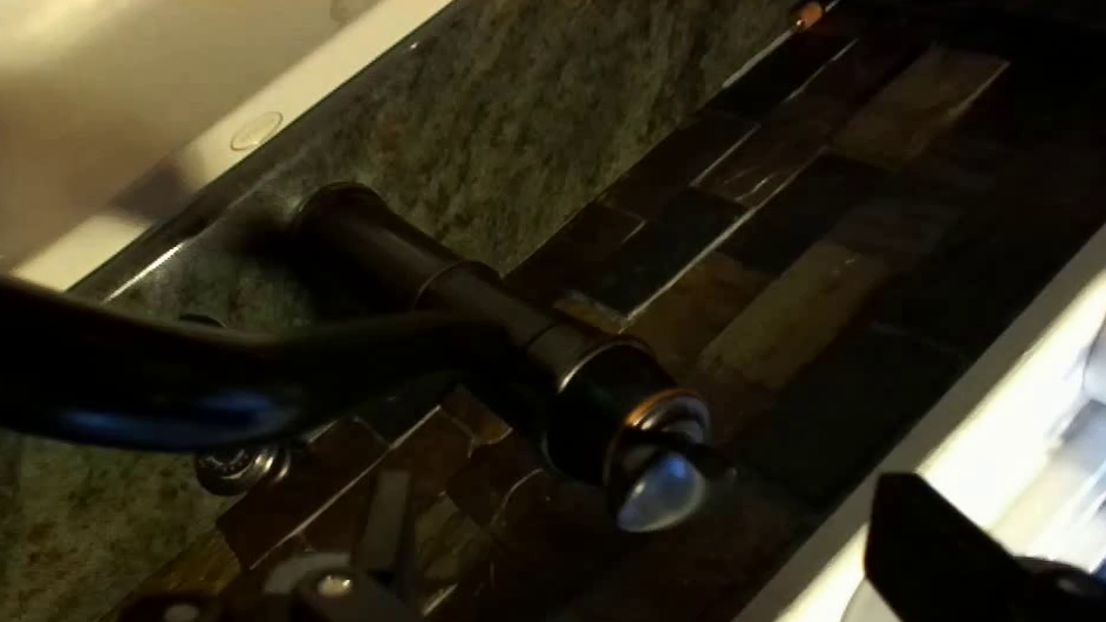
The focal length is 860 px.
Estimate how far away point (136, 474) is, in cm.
43.3
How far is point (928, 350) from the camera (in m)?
0.376
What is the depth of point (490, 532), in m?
0.404
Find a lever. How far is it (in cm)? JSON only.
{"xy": [657, 493], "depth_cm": 27.6}
